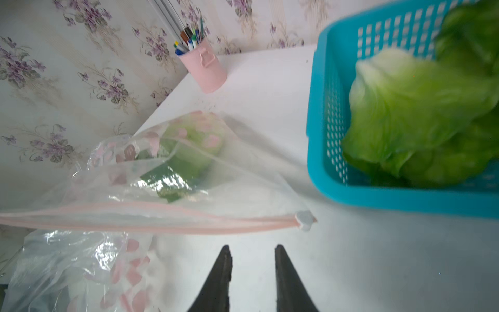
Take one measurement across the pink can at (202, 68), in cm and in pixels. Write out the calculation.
True span ≈ 8.5 cm
Edge pixels: (192, 76), (217, 59)
Span in pixels = √((217 - 192)² + (76 - 59)²) = 30 px
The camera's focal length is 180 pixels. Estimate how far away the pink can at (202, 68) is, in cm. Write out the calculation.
Depth = focal length × true span / span in pixels = 180 × 8.5 / 30 = 51.0 cm
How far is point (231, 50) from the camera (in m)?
0.644
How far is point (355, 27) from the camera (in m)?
0.259
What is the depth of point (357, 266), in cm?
18.5
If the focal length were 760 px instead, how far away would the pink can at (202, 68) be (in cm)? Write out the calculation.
Depth = focal length × true span / span in pixels = 760 × 8.5 / 30 = 215.3 cm
